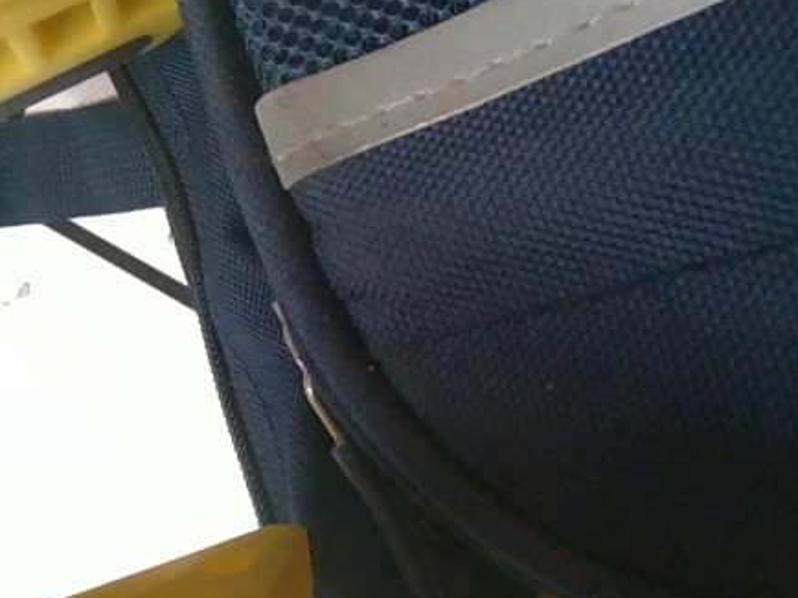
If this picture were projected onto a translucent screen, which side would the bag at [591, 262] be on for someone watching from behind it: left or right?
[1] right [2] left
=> 2
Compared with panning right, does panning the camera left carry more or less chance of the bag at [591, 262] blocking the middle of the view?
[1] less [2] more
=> 1
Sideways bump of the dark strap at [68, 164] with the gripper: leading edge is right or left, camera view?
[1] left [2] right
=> 1
